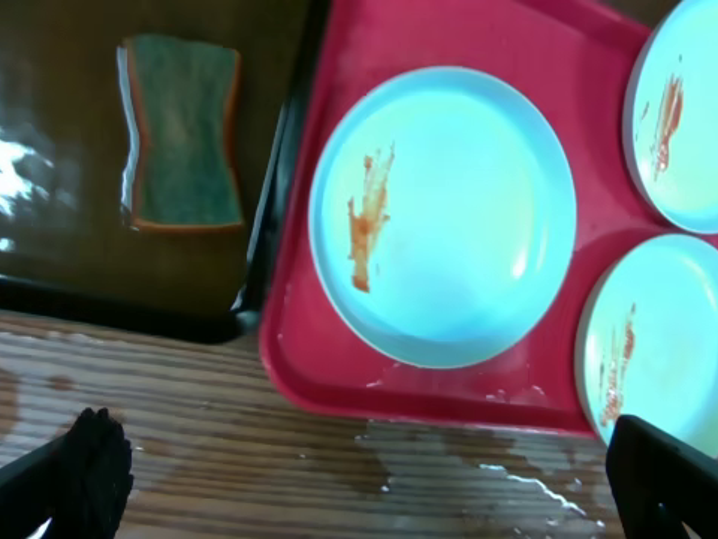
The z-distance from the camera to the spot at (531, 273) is 332 millimetres.
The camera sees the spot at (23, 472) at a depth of 70 millimetres.
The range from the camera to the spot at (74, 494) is 80 millimetres.
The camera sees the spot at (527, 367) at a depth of 347 millimetres.
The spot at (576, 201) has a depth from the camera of 348 millimetres.
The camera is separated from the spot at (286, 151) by 274 millimetres.
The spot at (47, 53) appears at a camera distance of 237 millimetres.
